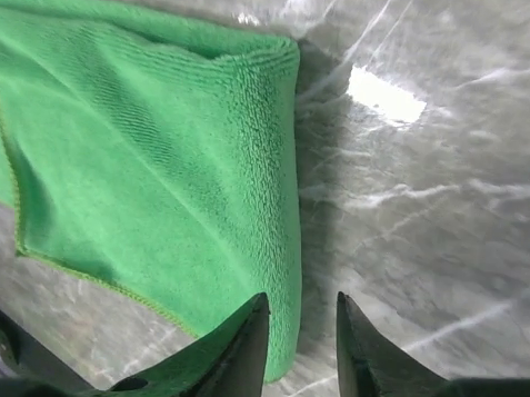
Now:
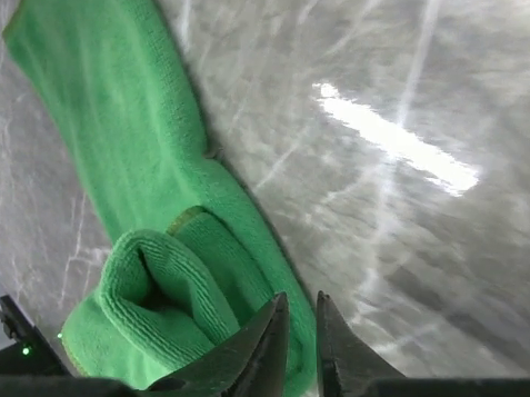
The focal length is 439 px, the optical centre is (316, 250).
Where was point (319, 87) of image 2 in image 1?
out of view
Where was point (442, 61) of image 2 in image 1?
out of view
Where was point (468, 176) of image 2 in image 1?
out of view
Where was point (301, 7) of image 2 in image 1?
out of view
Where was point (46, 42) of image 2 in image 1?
out of view
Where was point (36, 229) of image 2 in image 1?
out of view
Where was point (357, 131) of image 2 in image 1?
out of view
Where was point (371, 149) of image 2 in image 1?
out of view
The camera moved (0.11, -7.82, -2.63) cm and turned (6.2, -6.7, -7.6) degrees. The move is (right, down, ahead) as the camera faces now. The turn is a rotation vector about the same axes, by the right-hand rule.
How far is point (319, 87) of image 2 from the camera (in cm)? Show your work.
In image 1: out of view, so can't triangulate
Depth by eye ≈ 15.2 cm
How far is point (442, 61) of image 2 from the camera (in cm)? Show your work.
In image 1: out of view, so can't triangulate
Depth by eye ≈ 12.3 cm
